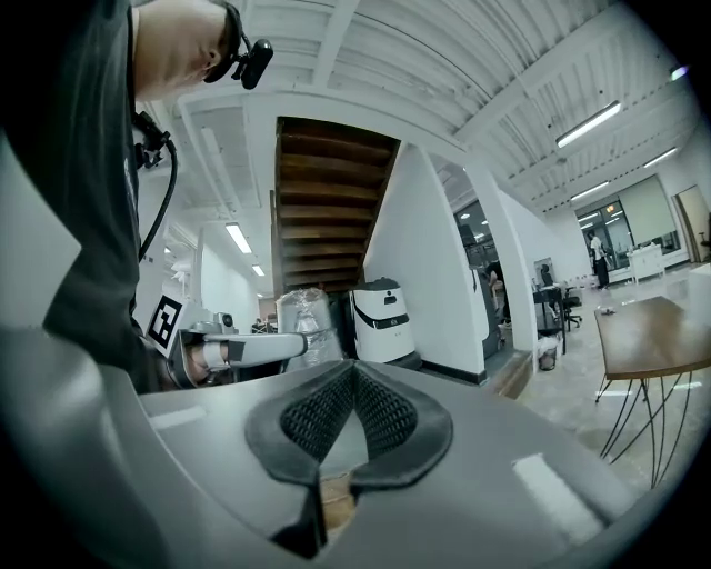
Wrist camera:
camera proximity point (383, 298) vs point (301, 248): Point (383, 298).
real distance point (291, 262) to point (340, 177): 4.4 ft.
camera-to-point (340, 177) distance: 5.5 ft.
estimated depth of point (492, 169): 6.4 ft.
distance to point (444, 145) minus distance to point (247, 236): -5.3 ft.
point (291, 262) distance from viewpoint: 7.6 ft.
